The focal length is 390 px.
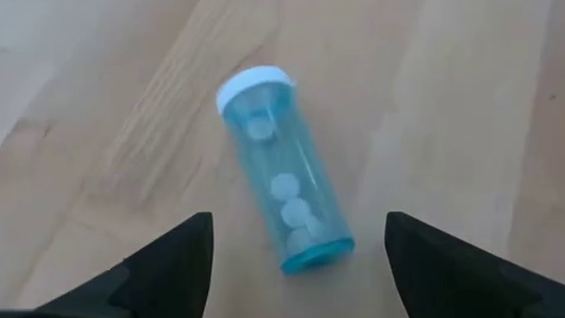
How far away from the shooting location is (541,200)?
0.12 metres

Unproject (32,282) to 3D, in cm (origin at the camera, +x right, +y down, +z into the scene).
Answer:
(-8.4, 4.2, 12.6)

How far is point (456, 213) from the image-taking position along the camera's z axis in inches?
4.81

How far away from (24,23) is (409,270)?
204 millimetres

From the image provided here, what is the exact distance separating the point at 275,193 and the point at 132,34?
11.0cm

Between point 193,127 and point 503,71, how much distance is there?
0.12m

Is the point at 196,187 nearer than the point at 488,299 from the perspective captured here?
No

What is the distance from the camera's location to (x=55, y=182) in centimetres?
14.2

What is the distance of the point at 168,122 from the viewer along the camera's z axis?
0.488 feet

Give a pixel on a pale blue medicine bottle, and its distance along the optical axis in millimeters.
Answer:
(285,197), 113 millimeters

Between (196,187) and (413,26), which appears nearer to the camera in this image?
(196,187)

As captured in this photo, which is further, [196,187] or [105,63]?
[105,63]

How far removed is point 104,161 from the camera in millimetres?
144

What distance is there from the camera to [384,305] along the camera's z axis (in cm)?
11.2

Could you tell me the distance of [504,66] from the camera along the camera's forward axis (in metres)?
0.14

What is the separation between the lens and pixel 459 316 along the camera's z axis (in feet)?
0.24

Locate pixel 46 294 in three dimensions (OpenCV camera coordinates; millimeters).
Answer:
(-78, 45, 123)

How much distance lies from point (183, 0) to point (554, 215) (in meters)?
0.17
